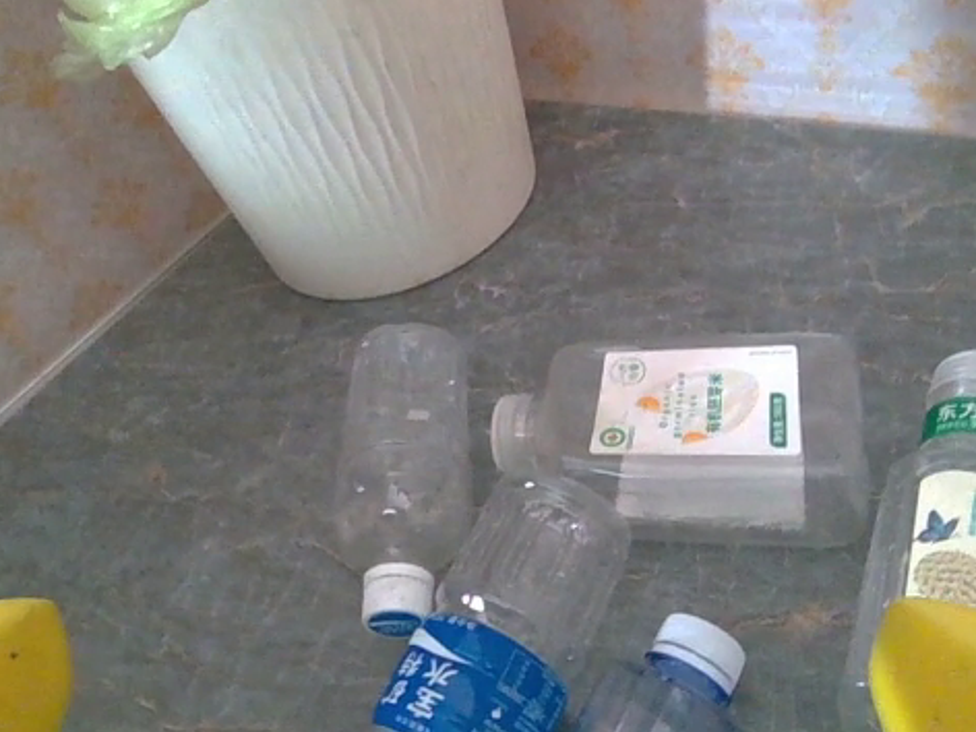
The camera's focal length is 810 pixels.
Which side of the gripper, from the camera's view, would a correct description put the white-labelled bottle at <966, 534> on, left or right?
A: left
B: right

B

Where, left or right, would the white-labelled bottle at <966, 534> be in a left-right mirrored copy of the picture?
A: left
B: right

A

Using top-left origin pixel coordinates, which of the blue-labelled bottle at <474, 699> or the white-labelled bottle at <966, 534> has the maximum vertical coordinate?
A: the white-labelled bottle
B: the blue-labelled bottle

B

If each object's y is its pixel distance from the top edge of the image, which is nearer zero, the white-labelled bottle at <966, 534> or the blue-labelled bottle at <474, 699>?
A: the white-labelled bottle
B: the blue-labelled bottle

A

